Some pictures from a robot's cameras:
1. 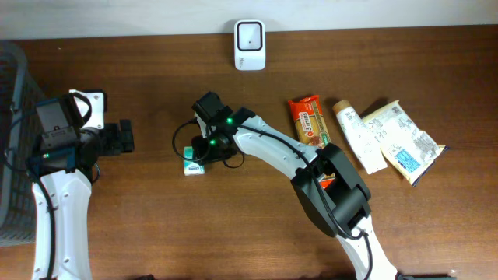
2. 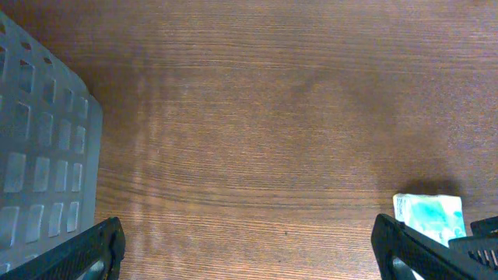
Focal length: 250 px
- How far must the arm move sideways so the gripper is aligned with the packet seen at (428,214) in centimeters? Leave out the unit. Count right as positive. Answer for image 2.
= 16.9
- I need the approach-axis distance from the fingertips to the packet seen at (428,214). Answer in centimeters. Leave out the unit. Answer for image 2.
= 11.1
